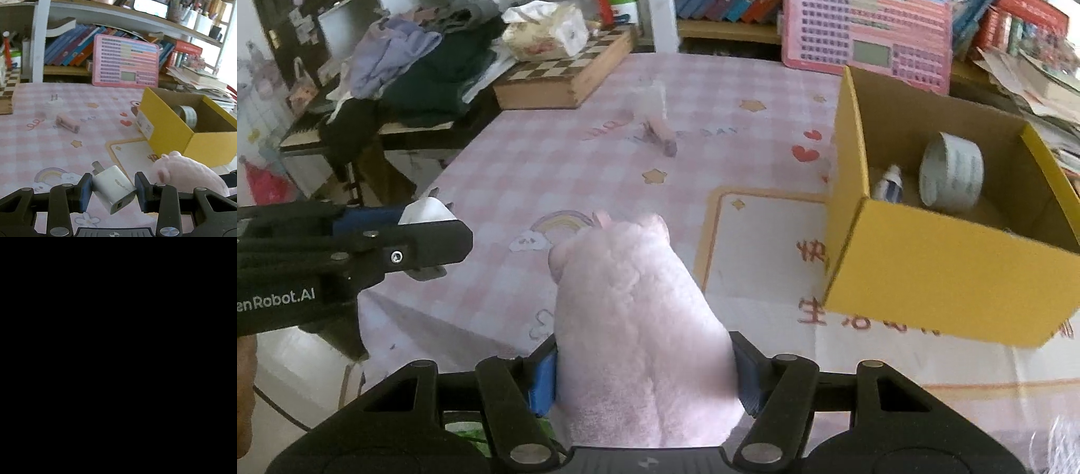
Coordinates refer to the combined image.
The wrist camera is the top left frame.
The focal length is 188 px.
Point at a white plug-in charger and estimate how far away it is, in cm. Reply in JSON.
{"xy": [114, 188], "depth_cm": 13.1}
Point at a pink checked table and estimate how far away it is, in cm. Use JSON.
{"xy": [14, 139], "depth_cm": 38.4}
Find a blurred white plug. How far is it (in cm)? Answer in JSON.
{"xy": [53, 105], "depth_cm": 46.0}
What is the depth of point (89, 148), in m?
0.42
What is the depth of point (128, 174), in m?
0.38
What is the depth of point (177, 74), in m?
0.86
